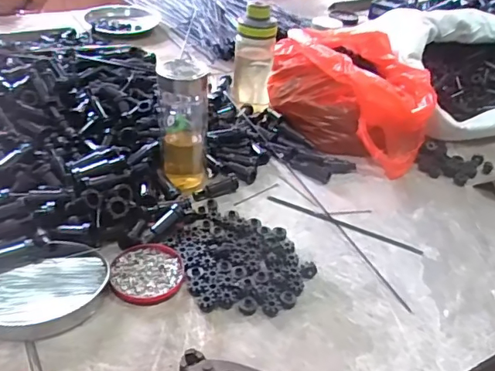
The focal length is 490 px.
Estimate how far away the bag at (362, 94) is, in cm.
84.2
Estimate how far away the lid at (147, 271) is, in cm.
55.6
